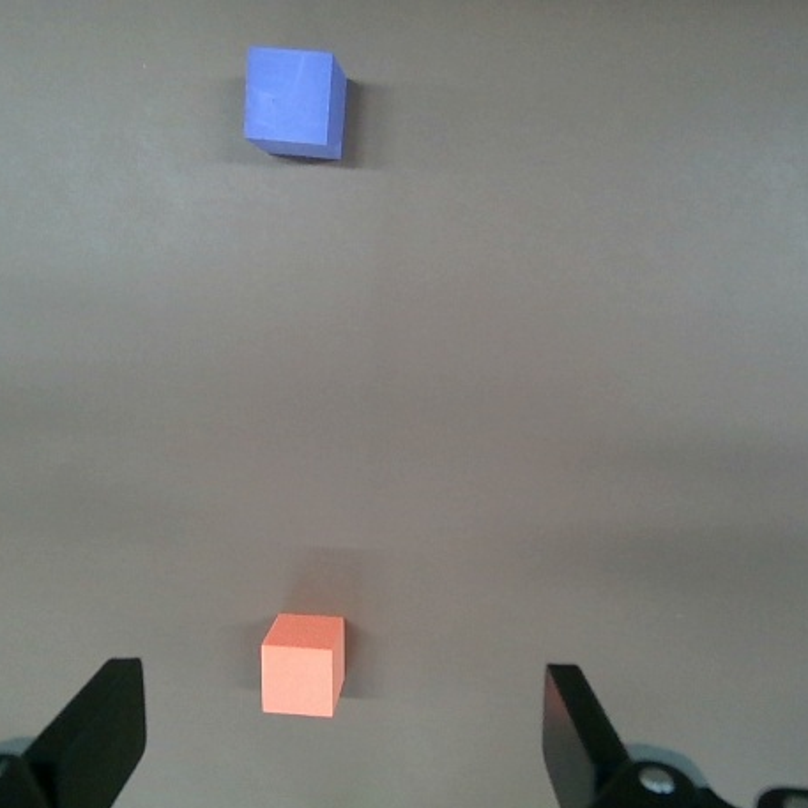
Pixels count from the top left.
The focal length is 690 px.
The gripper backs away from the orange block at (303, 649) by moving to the right.
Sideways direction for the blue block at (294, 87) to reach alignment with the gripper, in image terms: right.
